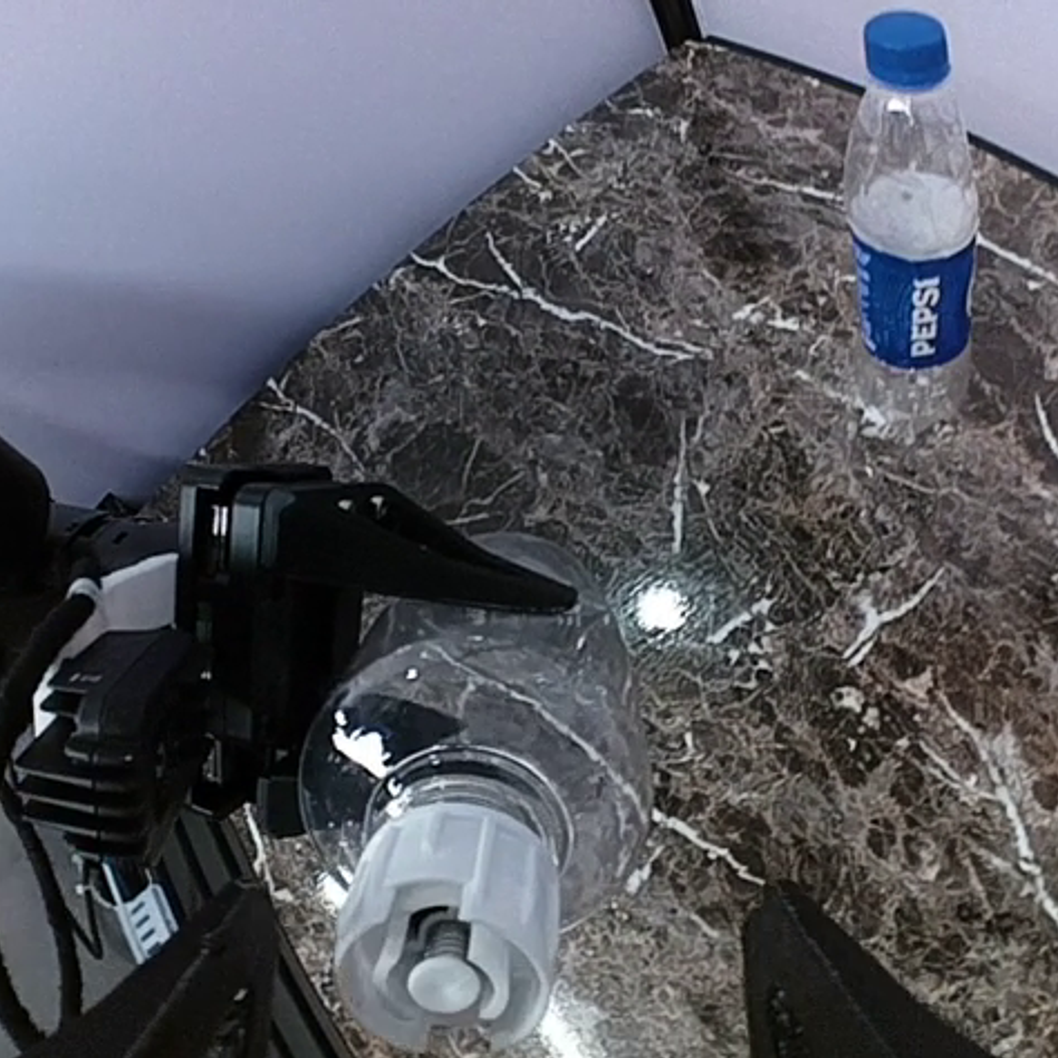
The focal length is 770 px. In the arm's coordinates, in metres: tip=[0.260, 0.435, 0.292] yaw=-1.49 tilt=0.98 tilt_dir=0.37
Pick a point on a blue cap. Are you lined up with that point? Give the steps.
Blue cap: pixel (905, 43)
Where the gripper would land if lowered straight down: (512, 925)
Error right in the picture ≈ 0.125 m
Error up in the picture ≈ 0.239 m
Picture right, in the arm's axes = (cos(yaw), sin(yaw)) = (cos(-1.49), sin(-1.49)) = (0.081, -0.997)
Picture up, in the arm's axes = (-sin(yaw), cos(yaw)) = (0.997, 0.081)
Move = error right × picture right + error up × picture up = 0.125 × (0.081, -0.997) + 0.239 × (0.997, 0.081) = (0.248, -0.105) m
New position = tip + move = (0.260, 0.435) + (0.248, -0.105) = (0.508, 0.330) m
Distance to move = √(0.248² + (-0.105)²) = 0.269 m
Lined up (within 0.02 m)? 0.269 ≥ 0.02, so no
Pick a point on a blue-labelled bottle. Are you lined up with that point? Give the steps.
Blue-labelled bottle: pixel (911, 195)
Where the gripper would land if lowered straight down: (512, 925)
Error right in the picture ≈ 0.120 m
Error up in the picture ≈ 0.226 m
Picture right, in the arm's axes = (cos(yaw), sin(yaw)) = (cos(-1.49), sin(-1.49)) = (0.081, -0.997)
Picture up, in the arm's axes = (-sin(yaw), cos(yaw)) = (0.997, 0.081)
Move = error right × picture right + error up × picture up = 0.120 × (0.081, -0.997) + 0.226 × (0.997, 0.081) = (0.235, -0.101) m
New position = tip + move = (0.260, 0.435) + (0.235, -0.101) = (0.495, 0.334) m
Distance to move = √(0.235² + (-0.101)²) = 0.256 m
Lined up (within 0.02 m)? 0.256 ≥ 0.02, so no
